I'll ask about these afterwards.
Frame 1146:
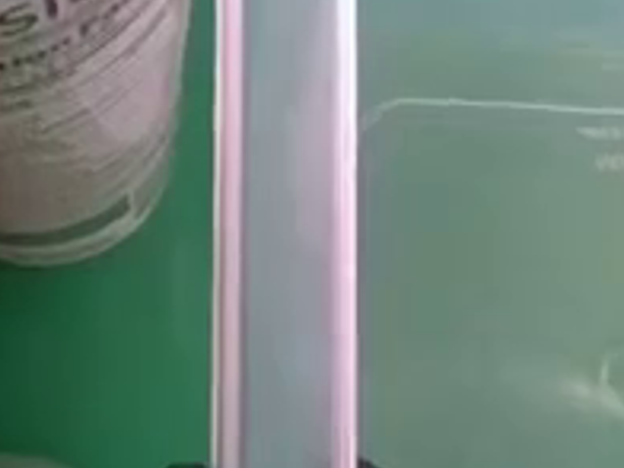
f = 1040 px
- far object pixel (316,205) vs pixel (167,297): Pixel (167,297).
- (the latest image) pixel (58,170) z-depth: 13.6 cm.
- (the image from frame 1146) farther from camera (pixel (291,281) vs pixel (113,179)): Pixel (113,179).
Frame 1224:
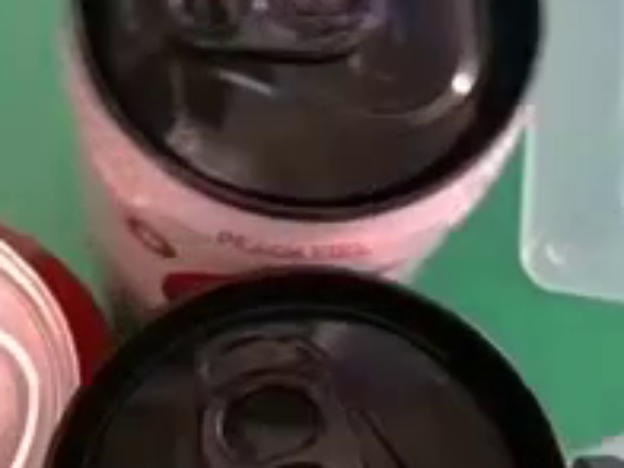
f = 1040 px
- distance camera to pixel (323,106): 10.9 cm.
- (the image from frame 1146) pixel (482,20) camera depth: 26.6 cm.
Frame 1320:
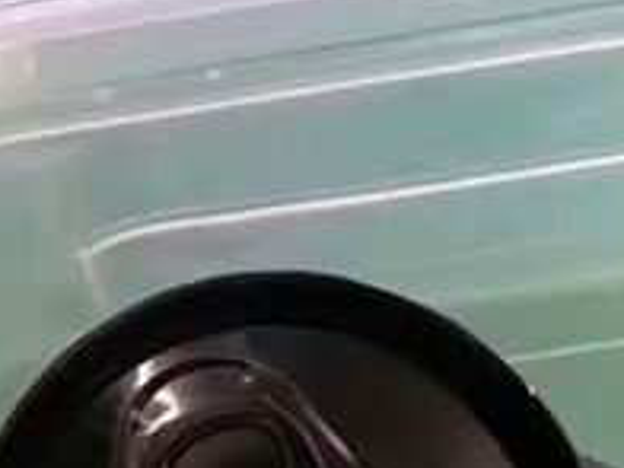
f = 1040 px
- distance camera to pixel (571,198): 25.9 cm.
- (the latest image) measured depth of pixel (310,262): 25.1 cm.
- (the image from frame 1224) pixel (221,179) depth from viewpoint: 10.5 cm.
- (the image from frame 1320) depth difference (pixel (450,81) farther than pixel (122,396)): 17.4 cm.
